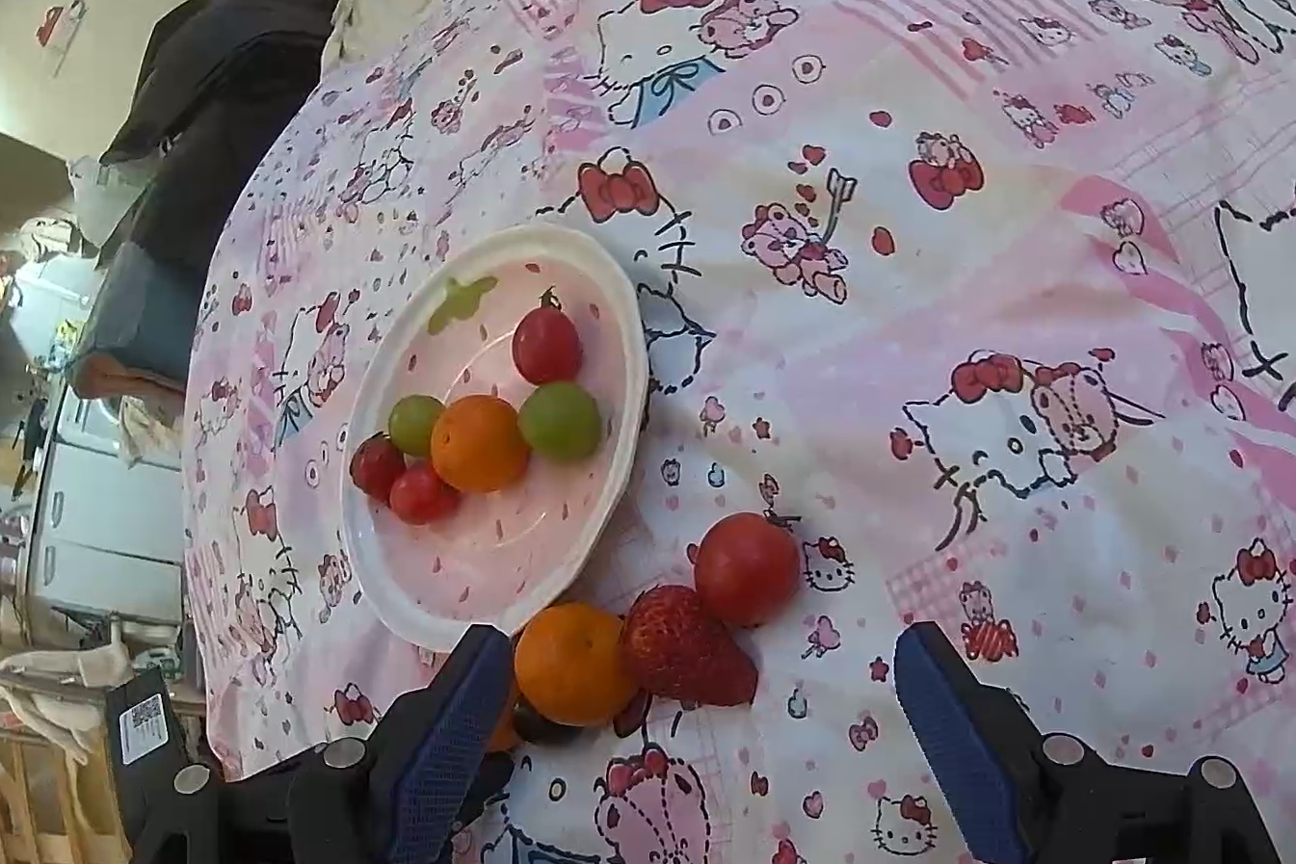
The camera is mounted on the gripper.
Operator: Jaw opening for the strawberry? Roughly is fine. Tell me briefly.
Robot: About 4 cm across.
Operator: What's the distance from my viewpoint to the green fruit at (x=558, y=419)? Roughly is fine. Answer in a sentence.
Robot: It's about 22 cm away.
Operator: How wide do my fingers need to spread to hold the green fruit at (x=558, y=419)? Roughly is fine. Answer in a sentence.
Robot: It measures about 3 cm.
